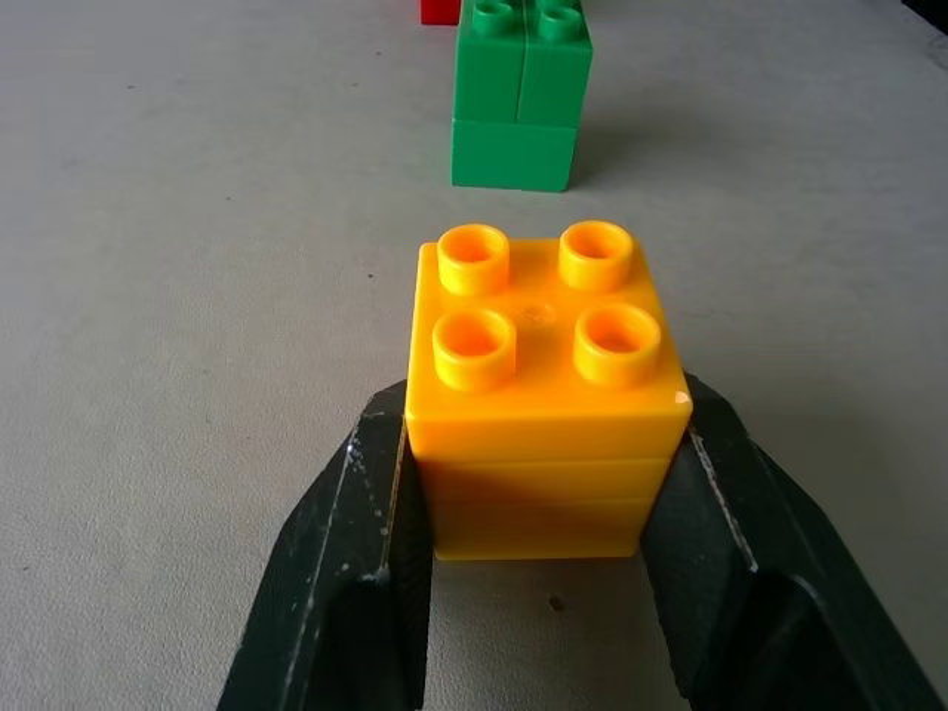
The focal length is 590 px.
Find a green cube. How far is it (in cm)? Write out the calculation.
Pixel: (522, 156)
Endpoints: (451, 151), (571, 160)
Apparent size = sqrt((571 - 451)**2 + (160 - 151)**2) = 120 px
Real size ~ 3.2 cm
Depth = focal length * real size / apparent size = 590 * 3.2 / 120 = 15.7 cm
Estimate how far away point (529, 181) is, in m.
0.16
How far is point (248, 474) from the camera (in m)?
0.10
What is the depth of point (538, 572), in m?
0.09
